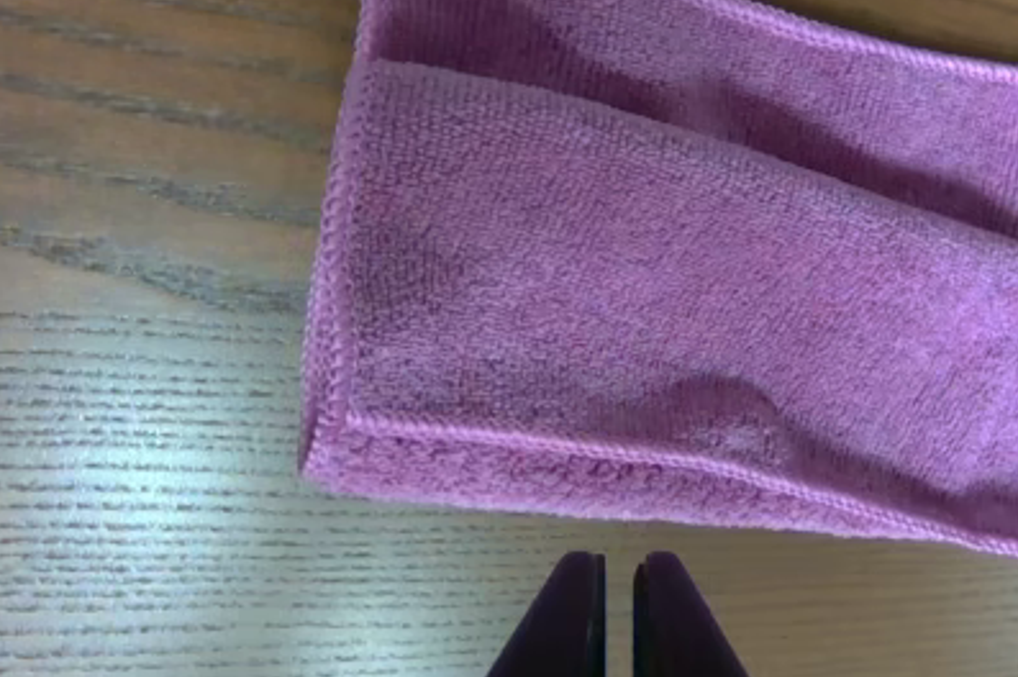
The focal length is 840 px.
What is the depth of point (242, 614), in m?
0.192
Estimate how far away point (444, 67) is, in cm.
16.8
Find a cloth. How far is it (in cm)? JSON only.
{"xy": [770, 273], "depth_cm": 18.4}
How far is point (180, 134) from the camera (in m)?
0.162
